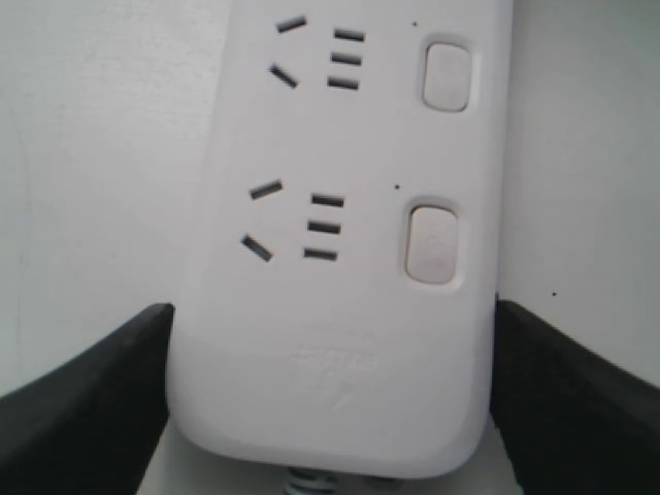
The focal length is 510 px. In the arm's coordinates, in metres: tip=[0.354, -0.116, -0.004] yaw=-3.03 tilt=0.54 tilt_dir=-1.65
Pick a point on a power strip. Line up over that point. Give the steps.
Power strip: at (331, 348)
Where the gripper would land: (335, 359)
Offset right in the picture: about -0.004 m
Offset up in the picture: about 0.003 m
Picture right, in the arm's axes = (cos(yaw), sin(yaw)) = (cos(-3.03), sin(-3.03)) = (-0.994, -0.111)
Picture up, in the arm's axes = (-sin(yaw), cos(yaw)) = (0.111, -0.994)
Move = offset right * picture right + offset up * picture up = -0.004 * (-0.994, -0.111) + 0.003 * (0.111, -0.994) = (0.004, -0.003) m
New position = tip + move = (0.354, -0.116) + (0.004, -0.003) = (0.358, -0.119) m
Length of the move = sqrt(0.004^2 + (-0.003)^2) = 0.005 m
Already lined up (within 0.02 m)? 0.005 < 0.02, so yes
